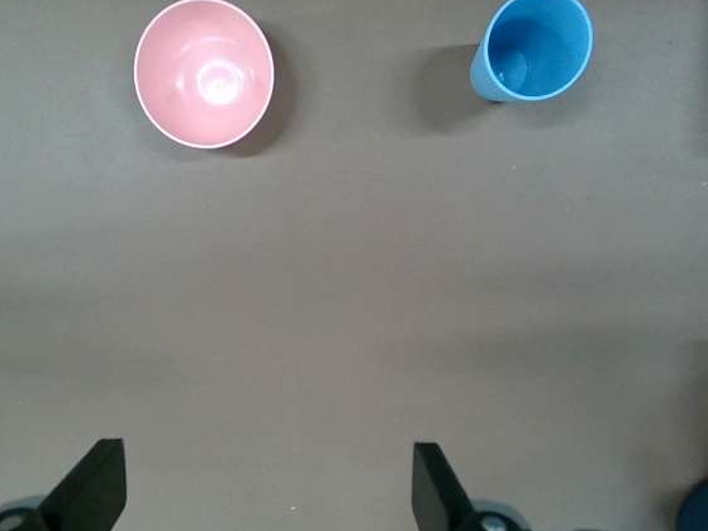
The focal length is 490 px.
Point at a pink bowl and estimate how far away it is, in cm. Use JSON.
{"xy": [203, 62], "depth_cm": 49.7}
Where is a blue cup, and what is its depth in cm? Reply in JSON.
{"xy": [535, 50], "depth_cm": 45.5}
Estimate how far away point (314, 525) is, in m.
0.611
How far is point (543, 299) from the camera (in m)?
0.528
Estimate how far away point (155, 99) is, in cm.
48.4
